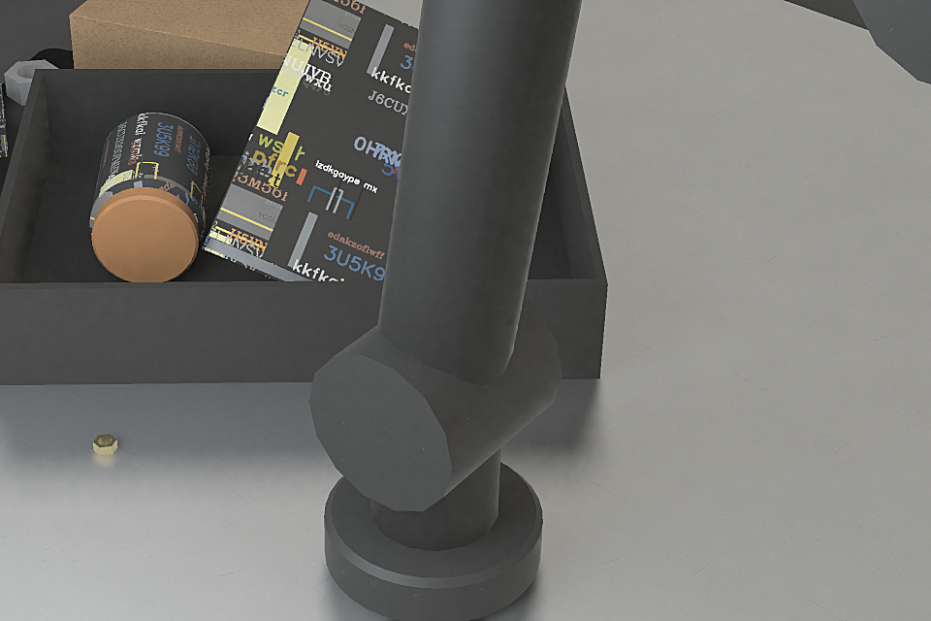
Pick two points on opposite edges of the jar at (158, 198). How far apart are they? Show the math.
Actual span ≈ 7.6 cm
Edges: (95, 192), (206, 204)
Span in pixels = √((206 - 95)² + (204 - 192)²) = 112 px
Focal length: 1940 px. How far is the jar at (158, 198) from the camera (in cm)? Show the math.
Distance from the camera = focal length × actual span / span in pixels = 1940 × 7.6 / 112 = 131.6 cm
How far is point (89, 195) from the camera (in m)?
1.456
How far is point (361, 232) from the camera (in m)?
1.310
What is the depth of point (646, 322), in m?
1.345
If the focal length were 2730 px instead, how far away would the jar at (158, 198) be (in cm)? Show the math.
Distance from the camera = focal length × actual span / span in pixels = 2730 × 7.6 / 112 = 185.2 cm
